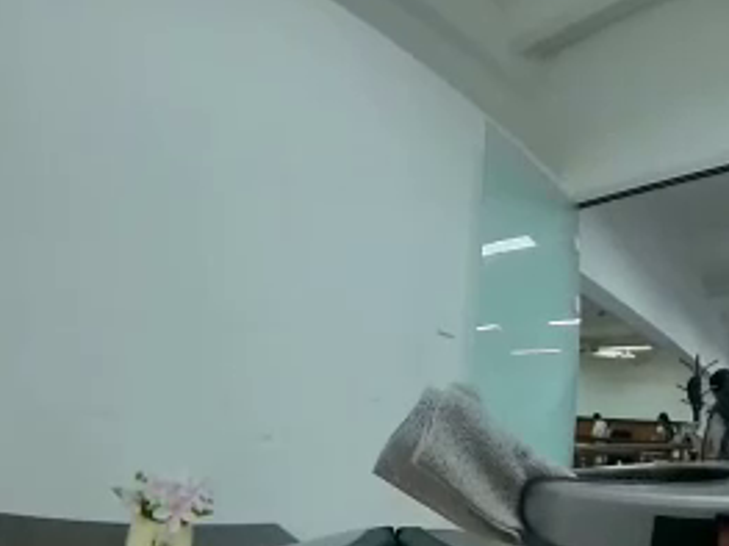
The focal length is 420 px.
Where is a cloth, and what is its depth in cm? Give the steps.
Pixel: (461, 447)
Endpoints: (403, 420), (523, 494)
Apparent size = √((523 - 403)² + (494 - 420)²) = 141 px
Actual size ≈ 5.9 cm
Depth = focal length × actual size / apparent size = 420 × 5.9 / 141 = 17.6 cm
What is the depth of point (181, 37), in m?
1.035
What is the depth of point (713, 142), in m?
1.873
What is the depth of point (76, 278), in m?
0.844
